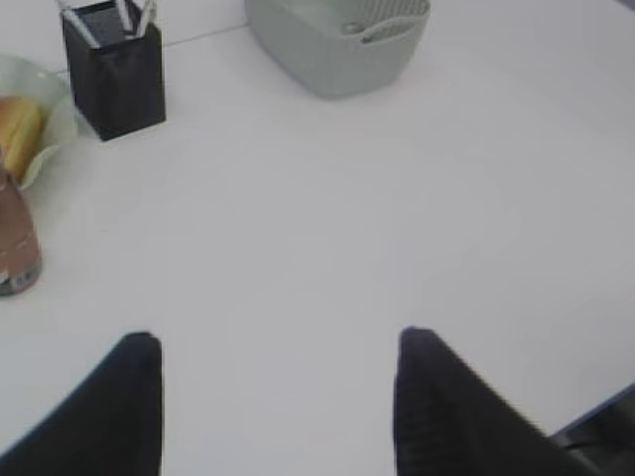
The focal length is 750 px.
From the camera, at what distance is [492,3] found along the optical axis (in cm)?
98.2

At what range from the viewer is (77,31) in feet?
2.193

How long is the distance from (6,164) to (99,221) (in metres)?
0.093

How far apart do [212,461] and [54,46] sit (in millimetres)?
516

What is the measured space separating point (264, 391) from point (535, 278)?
0.871 ft

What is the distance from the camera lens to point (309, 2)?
923 millimetres

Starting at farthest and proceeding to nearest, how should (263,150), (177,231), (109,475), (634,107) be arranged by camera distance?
(634,107), (263,150), (177,231), (109,475)

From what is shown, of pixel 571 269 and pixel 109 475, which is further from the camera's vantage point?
pixel 571 269

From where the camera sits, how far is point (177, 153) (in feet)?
2.388

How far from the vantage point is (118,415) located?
9.0 centimetres

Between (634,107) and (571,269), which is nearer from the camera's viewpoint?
(571,269)

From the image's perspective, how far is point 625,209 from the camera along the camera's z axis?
752 millimetres

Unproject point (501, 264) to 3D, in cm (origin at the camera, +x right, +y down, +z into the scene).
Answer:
(16.2, 2.3, 68.4)

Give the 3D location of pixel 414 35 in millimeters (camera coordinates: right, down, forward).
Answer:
(101, -212, 783)

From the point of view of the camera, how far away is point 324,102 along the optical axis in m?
0.805

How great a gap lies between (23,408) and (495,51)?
0.662m

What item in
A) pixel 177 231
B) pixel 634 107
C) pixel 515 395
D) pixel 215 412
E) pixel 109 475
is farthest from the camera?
pixel 634 107

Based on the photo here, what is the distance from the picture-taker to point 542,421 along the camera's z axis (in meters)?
0.588

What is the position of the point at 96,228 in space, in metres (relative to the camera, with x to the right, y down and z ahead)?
(-0.194, -0.009, 0.653)

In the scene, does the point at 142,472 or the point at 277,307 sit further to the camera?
the point at 277,307

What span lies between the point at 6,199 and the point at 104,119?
19.8 centimetres

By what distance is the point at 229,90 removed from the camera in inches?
31.51

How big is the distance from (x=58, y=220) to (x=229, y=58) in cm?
29.3
